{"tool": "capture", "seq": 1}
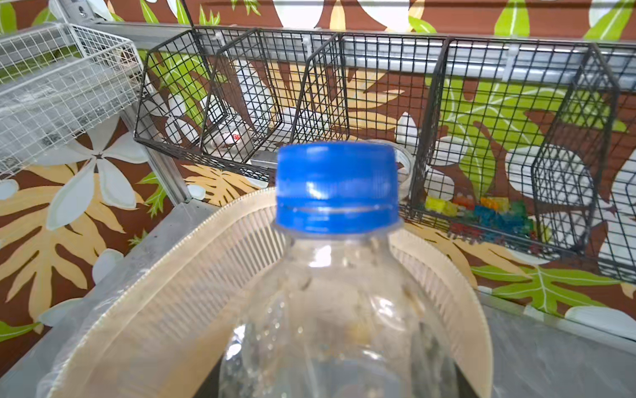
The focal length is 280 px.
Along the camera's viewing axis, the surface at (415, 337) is 6.4 cm out.
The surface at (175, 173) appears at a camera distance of 72.9 cm.
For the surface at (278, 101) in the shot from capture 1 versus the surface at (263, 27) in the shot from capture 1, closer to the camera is the surface at (263, 27) in the shot from capture 1.
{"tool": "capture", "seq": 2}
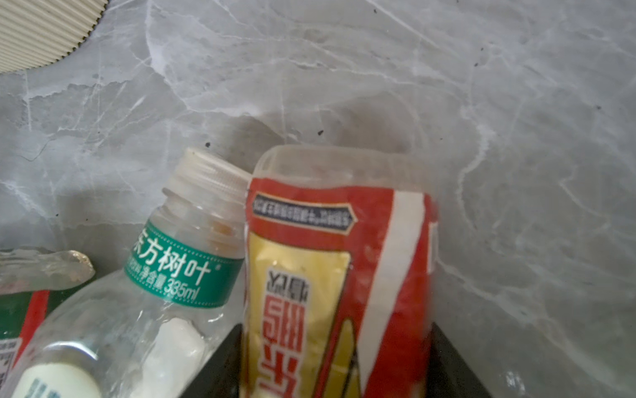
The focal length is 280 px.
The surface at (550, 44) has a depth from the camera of 11.0 cm.
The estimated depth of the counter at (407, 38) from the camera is 12.6 cm.
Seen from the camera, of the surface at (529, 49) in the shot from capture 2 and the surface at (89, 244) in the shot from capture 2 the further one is the surface at (89, 244) in the shot from capture 2.
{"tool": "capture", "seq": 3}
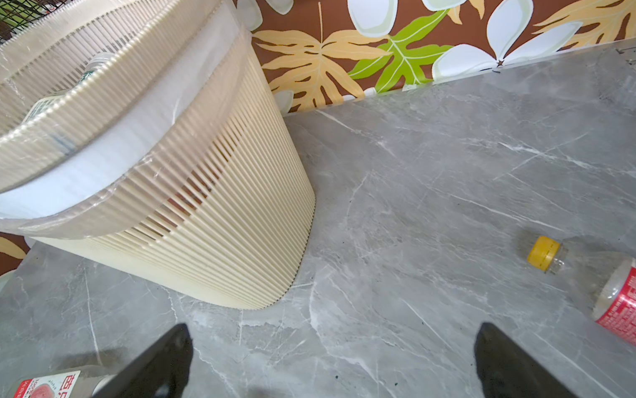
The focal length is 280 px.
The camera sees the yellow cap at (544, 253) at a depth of 26.3 cm.
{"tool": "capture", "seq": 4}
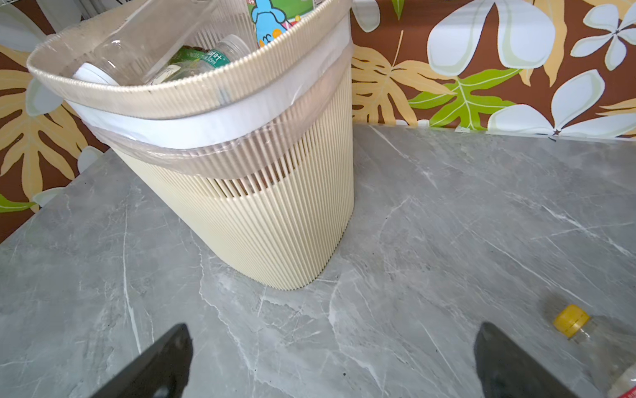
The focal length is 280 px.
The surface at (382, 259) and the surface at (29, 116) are 74.4 cm apart.
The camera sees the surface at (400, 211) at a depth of 44.0 cm.
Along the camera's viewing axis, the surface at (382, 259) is 39.8 cm out.
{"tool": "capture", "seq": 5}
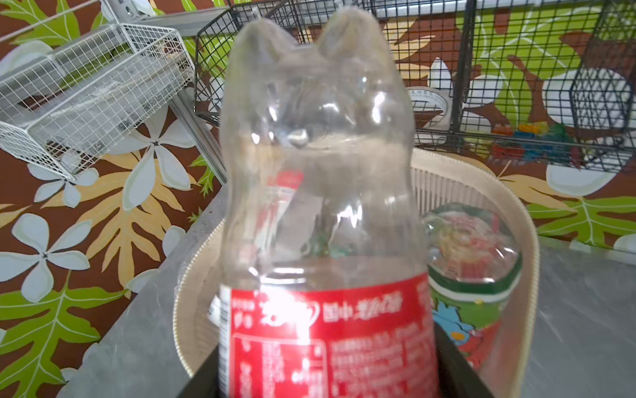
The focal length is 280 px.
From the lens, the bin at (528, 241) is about 19.3 cm away.
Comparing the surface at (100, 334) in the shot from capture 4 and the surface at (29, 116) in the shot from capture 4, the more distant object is the surface at (29, 116) in the shot from capture 4.
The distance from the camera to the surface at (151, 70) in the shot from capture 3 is 15.8 cm.
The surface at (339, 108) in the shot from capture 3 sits 53.9 cm from the camera.
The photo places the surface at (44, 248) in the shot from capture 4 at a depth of 53.0 cm.
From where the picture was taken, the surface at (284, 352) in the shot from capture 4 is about 35.0 cm away.
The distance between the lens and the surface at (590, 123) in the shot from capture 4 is 46.5 cm.
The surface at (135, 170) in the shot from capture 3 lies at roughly 16.9 cm from the camera.
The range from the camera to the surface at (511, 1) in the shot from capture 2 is 11.5 cm.
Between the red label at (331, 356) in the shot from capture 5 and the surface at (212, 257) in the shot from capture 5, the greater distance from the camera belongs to the surface at (212, 257) in the shot from capture 5.
